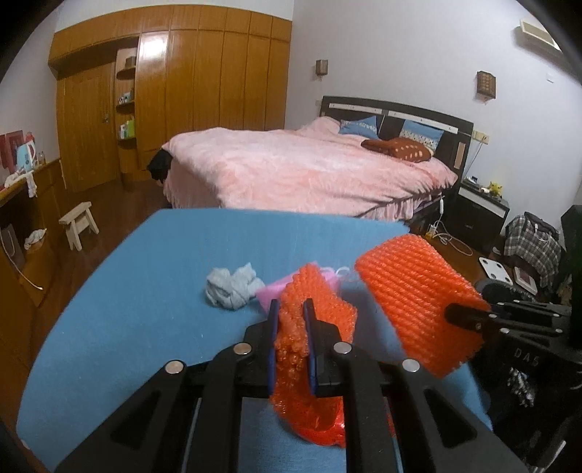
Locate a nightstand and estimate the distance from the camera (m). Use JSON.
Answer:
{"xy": [477, 211], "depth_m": 1.278}

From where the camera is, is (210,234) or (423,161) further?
(423,161)

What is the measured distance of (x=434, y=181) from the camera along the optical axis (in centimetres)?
114.7

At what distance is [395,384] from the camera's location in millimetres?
59

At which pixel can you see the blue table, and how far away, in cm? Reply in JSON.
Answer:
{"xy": [146, 291], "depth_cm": 26.1}

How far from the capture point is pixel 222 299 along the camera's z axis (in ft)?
0.79

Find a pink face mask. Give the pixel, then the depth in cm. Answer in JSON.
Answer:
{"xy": [269, 291], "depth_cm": 23.2}

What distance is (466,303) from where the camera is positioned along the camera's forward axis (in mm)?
140

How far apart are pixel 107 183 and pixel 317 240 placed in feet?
11.27

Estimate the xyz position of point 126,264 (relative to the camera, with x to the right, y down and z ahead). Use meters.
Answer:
(-0.279, 0.028, 0.302)

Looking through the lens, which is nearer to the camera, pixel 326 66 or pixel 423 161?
pixel 423 161

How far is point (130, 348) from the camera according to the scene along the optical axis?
0.609 feet

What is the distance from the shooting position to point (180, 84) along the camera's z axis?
6.479 feet

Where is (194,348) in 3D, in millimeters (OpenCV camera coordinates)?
(-103, 107, 205)

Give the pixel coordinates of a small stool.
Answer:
[78,224]

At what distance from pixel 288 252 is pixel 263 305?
0.460ft

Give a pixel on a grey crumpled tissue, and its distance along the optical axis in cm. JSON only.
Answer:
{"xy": [233, 287], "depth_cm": 24.0}

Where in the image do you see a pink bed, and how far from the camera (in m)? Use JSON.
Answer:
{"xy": [309, 171], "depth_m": 0.704}

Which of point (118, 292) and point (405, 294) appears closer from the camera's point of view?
point (405, 294)

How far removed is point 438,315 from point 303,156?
88.5 cm

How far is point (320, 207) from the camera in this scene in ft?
2.15

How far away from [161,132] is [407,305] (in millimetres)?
3063

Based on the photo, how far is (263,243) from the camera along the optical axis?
38.2cm
